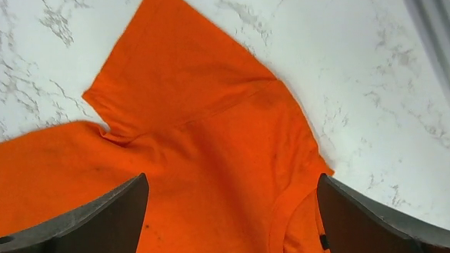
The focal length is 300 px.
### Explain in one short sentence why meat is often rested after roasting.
Resting lets the juices settle back into the meat so fewer run out when it is cut.

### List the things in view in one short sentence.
There is an orange cloth item, a pale surface with grey veins, a grey strip in the corner and two dark gripper fingers.

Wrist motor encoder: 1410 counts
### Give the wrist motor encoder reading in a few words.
1410 counts

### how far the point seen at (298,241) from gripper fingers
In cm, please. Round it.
23 centimeters

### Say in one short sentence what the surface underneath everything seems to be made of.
It seems to be made of marble or a marble-look material.

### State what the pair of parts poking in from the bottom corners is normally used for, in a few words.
gripping and picking things up

